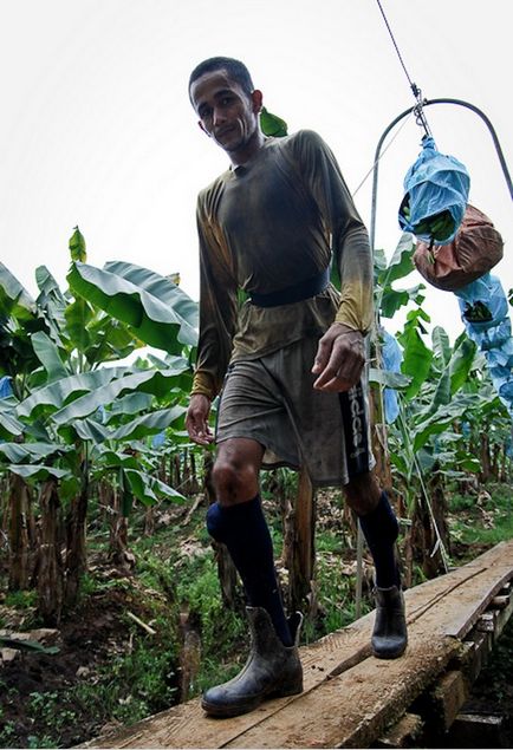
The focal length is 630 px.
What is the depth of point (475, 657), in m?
2.75
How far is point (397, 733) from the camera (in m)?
1.82
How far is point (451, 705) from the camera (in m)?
2.25
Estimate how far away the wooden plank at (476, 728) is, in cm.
251.4
